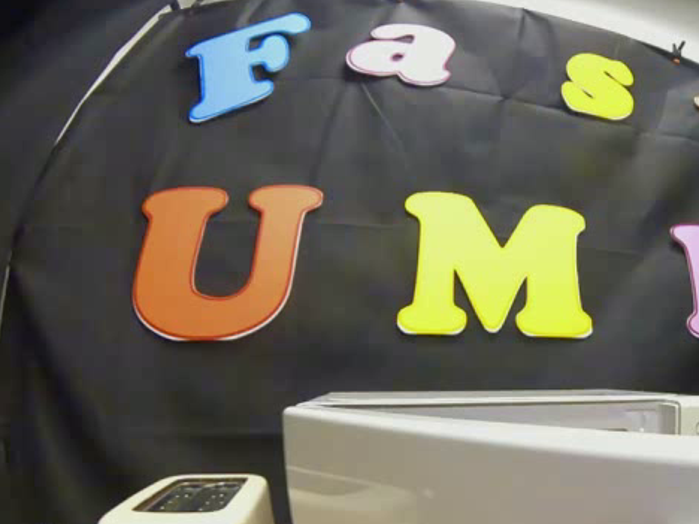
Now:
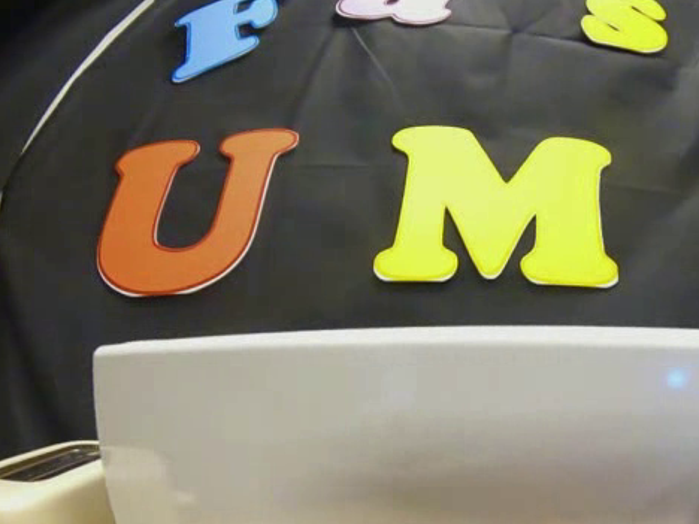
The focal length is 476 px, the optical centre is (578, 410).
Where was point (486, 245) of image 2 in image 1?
[488, 303]
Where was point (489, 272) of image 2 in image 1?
[491, 326]
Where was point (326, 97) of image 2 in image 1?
[342, 156]
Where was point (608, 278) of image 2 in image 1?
[585, 330]
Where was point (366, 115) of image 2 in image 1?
[380, 177]
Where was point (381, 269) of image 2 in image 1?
[403, 323]
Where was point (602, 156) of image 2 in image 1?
[578, 222]
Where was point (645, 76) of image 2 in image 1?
[614, 144]
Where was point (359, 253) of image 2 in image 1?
[382, 308]
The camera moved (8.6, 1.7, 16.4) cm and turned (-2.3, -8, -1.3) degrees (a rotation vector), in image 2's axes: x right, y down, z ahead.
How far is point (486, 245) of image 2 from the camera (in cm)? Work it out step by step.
In image 1: (488, 303)
Lens distortion: too large to triangulate
Depth ≈ 59.9 cm
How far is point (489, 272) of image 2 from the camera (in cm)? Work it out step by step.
In image 1: (491, 326)
Lens distortion: too large to triangulate
Depth ≈ 60.0 cm
